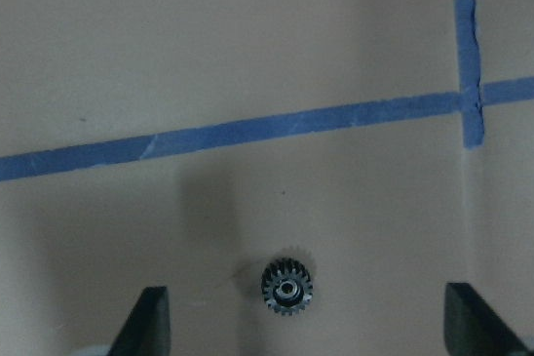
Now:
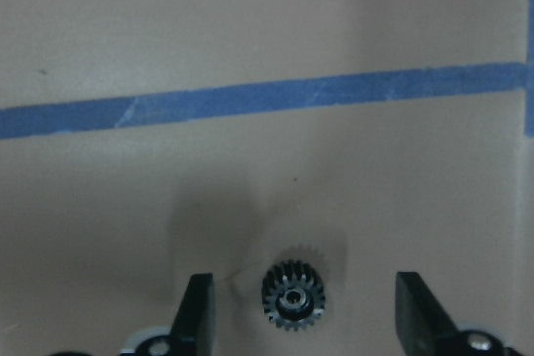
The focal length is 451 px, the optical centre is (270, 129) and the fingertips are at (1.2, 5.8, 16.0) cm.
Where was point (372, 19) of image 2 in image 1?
[336, 65]
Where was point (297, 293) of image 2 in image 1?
[290, 285]
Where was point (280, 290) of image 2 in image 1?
[276, 282]
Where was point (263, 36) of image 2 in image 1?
[252, 83]
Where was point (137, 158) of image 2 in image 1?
[158, 183]
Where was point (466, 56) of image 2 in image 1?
[412, 88]
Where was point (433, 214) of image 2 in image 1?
[395, 215]
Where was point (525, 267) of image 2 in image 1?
[476, 254]
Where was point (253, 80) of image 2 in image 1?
[246, 117]
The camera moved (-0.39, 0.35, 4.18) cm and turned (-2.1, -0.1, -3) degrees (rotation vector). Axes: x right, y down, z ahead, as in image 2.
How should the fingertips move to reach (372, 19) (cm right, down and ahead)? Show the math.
Match in image 1: (336, 65)
Lens distortion: small
Corrected for the turn = (336, 65) rotated by (2.1, 0.1, 3) degrees = (341, 52)
Disparity in y = 52 − 19 = 33 px
Pixels from centre = 52 − 129 = -77 px
Depth = (focal length × move down − pixels from centre × move ahead) ÷ disparity = (451 × 0.35 − (-77) × 4.18) ÷ 33 = (157.85 − (-321.86)) ÷ 33 = 479.71 ÷ 33 = 14.5 cm
Right of the camera = (x − centre x) × depth ÷ focal length = (372 − 270) × 14.5 ÷ 451 = 3.3 cm
Down from the camera = (y − centre y) × depth ÷ focal length = (19 − 129) × 14.5 ÷ 451 = -3.5 cm
Offset = (right, down, depth) − fingertips = (3.3, -3.5, 14.5) − (1.2, 5.8, 16.0) = (2.1, -9.3, -1.5) cm
Between the fingers? no
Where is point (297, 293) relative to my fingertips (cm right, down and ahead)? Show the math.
Match in image 1: (290, 285)
Lens distortion: small
Corrected for the turn = (290, 285) rotated by (2.1, 0.1, 3) degrees = (283, 268)
Disparity in y = 268 − 293 = -25 px
Pixels from centre = 268 − 129 = 139 px
Depth = (focal length × move down − pixels from centre × move ahead) ÷ disparity = (451 × 0.35 − 139 × 4.18) ÷ (-25) = (157.85 − 581.02) ÷ (-25) = -423.17 ÷ (-25) = 16.9 cm
Right of the camera = (x − centre x) × depth ÷ focal length = (297 − 270) × 16.9 ÷ 451 = 1.0 cm
Down from the camera = (y − centre y) × depth ÷ focal length = (293 − 129) × 16.9 ÷ 451 = 6.1 cm
Offset = (right, down, depth) − fingertips = (1.0, 6.1, 16.9) − (1.2, 5.8, 16.0) = (-0.2, 0.3, 0.9) cm
Between the fingers? maybe
